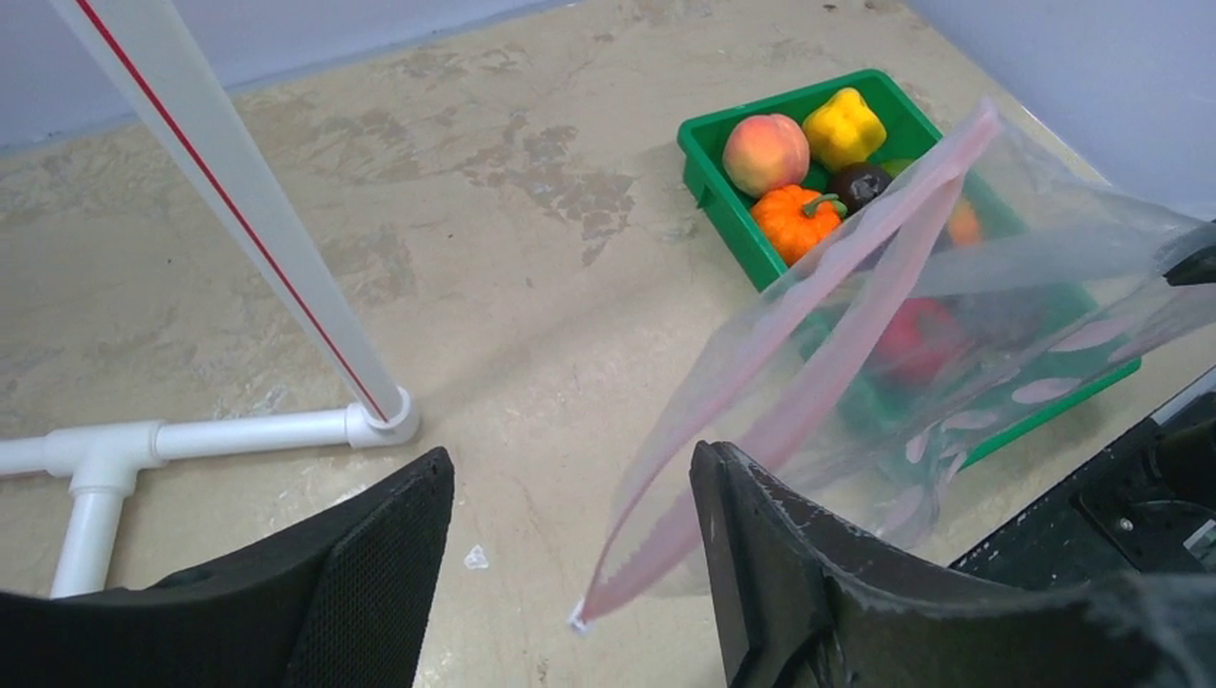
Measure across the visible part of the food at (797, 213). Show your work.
True size: about 6.0 cm
Edges: (768, 238), (821, 194)
Size in pixels = sqrt((821 - 768)^2 + (238 - 194)^2) = 69 px
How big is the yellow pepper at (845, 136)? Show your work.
True size: about 6.8 cm
Edges: (820, 106), (866, 161)
Size in pixels = sqrt((866 - 820)^2 + (161 - 106)^2) = 72 px
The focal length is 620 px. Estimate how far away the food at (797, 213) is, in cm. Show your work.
Depth = focal length * true size / size in pixels = 620 * 6.0 / 69 = 53.9 cm
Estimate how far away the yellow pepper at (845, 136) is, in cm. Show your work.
Depth = focal length * true size / size in pixels = 620 * 6.8 / 72 = 58.6 cm
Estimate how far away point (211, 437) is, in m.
0.428
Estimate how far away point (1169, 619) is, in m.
0.032
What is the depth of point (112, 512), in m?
0.407
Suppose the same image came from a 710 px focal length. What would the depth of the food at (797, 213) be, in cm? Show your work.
Depth = focal length * true size / size in pixels = 710 * 6.0 / 69 = 61.7 cm
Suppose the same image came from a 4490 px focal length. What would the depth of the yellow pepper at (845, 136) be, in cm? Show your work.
Depth = focal length * true size / size in pixels = 4490 * 6.8 / 72 = 424.1 cm
